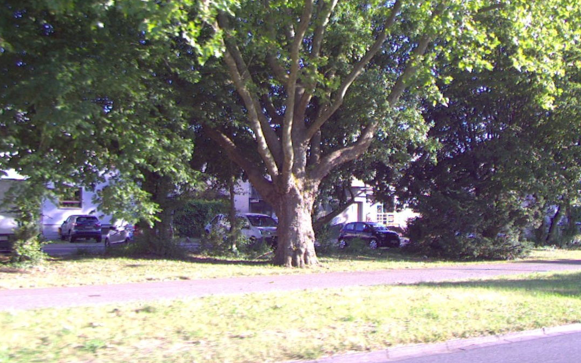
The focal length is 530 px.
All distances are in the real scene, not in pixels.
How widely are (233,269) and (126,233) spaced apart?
7.78 metres

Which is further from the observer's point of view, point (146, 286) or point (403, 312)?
point (146, 286)

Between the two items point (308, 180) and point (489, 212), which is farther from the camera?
point (489, 212)

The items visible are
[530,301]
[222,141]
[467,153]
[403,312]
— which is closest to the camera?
[403,312]

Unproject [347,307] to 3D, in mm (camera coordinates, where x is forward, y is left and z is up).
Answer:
(7516, -804, -1723)

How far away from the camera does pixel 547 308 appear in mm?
8450

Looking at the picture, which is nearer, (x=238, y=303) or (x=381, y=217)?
(x=238, y=303)

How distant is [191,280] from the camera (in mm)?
10918

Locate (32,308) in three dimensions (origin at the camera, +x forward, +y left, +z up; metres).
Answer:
(7.21, 3.59, -1.69)

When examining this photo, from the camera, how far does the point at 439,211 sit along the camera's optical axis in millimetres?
23247

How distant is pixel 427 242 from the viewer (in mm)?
23820

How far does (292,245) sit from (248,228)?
603 cm

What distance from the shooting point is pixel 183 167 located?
1539 centimetres

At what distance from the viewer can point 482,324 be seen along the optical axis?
7338 millimetres

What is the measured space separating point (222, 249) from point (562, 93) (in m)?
14.8

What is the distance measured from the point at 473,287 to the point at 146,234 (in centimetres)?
1127

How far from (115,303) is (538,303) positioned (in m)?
6.71

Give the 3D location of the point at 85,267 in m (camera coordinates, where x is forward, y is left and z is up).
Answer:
(13.73, 5.39, -2.18)

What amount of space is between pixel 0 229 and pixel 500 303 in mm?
14532

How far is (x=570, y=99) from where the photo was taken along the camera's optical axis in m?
20.9

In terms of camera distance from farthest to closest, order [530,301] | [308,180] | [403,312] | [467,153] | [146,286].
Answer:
[467,153] → [308,180] → [146,286] → [530,301] → [403,312]

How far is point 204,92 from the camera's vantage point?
16.6m

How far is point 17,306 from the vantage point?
7.31m
